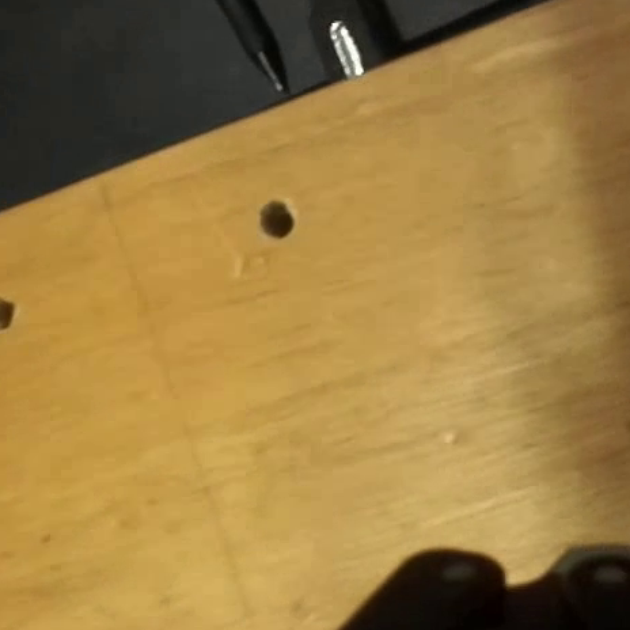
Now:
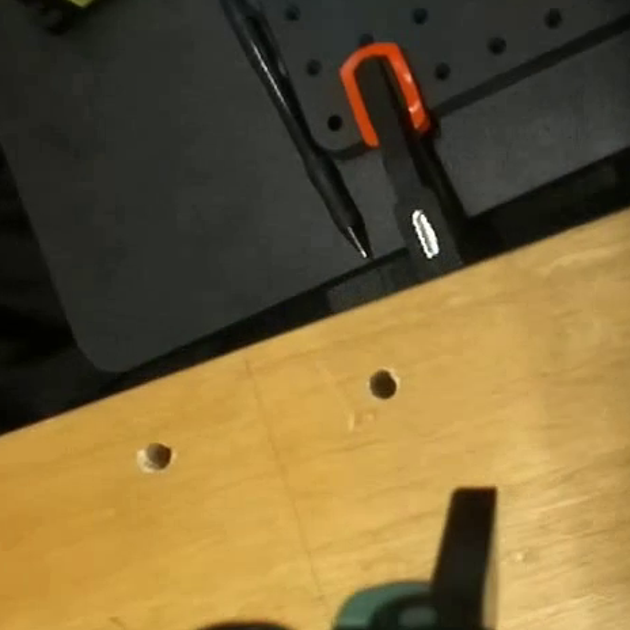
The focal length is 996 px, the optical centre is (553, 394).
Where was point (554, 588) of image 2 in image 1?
[493, 477]
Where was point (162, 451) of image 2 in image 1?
[2, 306]
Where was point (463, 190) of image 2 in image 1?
[398, 6]
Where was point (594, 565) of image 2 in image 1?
[542, 448]
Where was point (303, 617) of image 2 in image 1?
[179, 512]
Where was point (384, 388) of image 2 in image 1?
[279, 224]
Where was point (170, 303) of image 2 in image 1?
[49, 149]
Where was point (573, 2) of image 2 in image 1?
out of view
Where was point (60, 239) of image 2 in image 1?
out of view
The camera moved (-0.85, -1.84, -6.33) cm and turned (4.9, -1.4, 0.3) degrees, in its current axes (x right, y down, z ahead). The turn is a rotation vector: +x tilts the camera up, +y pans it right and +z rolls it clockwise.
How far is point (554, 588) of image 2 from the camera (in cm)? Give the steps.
In image 1: (493, 477)
Lens distortion: small
Without the rotation = (493, 477) rotated by (-4.9, 1.4, -0.3) degrees = (518, 564)
Parallax in x = 518 − 554 = -36 px
Pixels from centre = 518 − 553 = -35 px
Depth = (focal length × move right − pixels from centre × move ahead) / parallax = (996 × (-0.85) − (-35) × (-6.33)) / (-36) = (-846.6 − 221.55) / (-36) = -1068.15 / (-36) = 29.7 cm
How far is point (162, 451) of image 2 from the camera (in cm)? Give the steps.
In image 1: (2, 306)
Lens distortion: small
Without the rotation = (2, 306) rotated by (-4.9, 1.4, -0.3) degrees = (35, 395)
Parallax in x = 35 − 162 = -127 px
Pixels from centre = 35 − 553 = -518 px
Depth = (focal length × move right − pixels from centre × move ahead) / parallax = (996 × (-0.85) − (-518) × (-6.33)) / (-127) = (-846.6 − 3278.94) / (-127) = -4125.54 / (-127) = 32.5 cm
